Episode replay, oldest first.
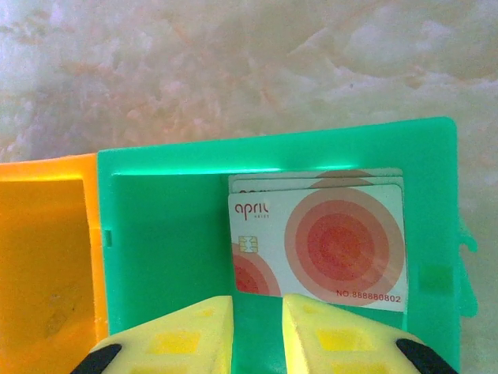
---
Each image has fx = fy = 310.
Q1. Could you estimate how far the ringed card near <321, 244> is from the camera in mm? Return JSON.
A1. {"value_mm": 143}

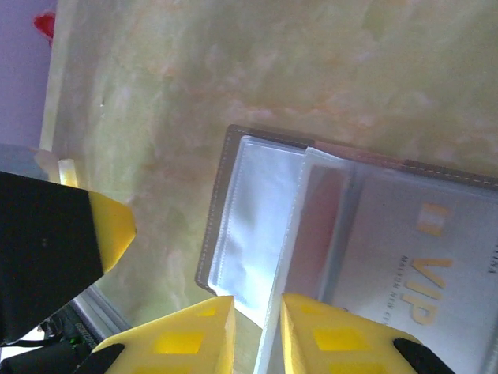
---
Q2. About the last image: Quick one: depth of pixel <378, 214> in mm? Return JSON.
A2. {"value_mm": 125}

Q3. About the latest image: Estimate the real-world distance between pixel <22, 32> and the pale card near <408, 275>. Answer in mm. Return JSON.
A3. {"value_mm": 589}

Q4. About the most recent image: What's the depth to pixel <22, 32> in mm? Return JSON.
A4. {"value_mm": 459}

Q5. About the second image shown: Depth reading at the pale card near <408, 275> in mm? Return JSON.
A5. {"value_mm": 117}

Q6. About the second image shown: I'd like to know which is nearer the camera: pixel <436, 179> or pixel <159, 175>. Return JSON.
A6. {"value": "pixel <436, 179>"}

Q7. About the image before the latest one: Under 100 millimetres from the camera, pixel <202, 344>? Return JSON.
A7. {"value": true}

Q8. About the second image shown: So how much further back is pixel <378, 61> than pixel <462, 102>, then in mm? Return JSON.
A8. {"value_mm": 21}

